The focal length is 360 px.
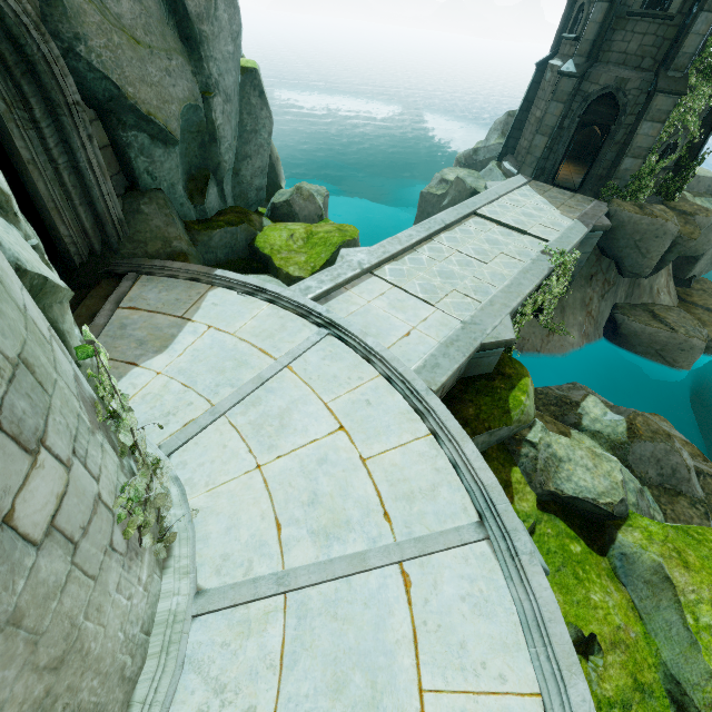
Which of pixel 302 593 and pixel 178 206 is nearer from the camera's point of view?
pixel 302 593

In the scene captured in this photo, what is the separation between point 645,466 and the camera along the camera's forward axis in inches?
385

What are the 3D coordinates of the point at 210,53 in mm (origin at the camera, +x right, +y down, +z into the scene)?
(-3371, -7013, 8266)

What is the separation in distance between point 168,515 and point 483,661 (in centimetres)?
394

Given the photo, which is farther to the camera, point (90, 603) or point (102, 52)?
point (102, 52)

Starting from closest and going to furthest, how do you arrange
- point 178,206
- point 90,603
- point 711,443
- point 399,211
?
point 90,603 → point 178,206 → point 711,443 → point 399,211

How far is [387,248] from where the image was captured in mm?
10062

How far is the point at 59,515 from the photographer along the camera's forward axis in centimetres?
228

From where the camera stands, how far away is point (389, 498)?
5035mm

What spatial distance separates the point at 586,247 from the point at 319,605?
15272mm

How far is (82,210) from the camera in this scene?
7.44m

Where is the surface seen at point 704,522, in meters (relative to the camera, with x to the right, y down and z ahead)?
(8.99, 4.29, 9.18)

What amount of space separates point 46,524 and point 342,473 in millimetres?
3575

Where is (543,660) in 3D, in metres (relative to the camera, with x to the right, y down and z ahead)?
(2.03, 3.29, 3.85)

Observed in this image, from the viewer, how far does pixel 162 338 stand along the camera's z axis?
686cm

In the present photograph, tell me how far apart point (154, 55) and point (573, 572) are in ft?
43.6

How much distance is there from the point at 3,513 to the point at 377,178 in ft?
152

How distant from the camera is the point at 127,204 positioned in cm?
808

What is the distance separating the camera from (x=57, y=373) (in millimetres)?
2562

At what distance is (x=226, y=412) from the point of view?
19.0 ft

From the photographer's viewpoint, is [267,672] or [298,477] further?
[298,477]

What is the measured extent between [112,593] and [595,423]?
11.8 m

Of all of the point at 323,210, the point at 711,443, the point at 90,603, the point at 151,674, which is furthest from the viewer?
the point at 711,443
